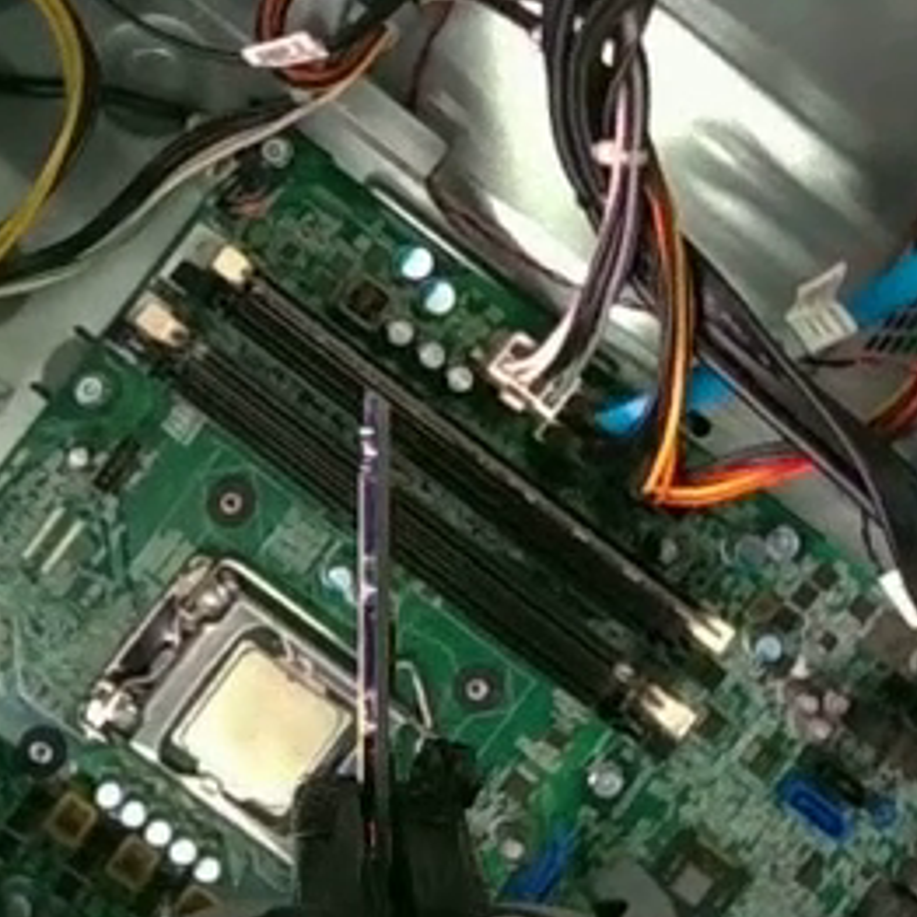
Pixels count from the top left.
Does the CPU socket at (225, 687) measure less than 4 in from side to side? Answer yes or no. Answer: Yes.
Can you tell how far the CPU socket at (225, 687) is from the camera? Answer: Roughly 0.329 m from the viewpoint.
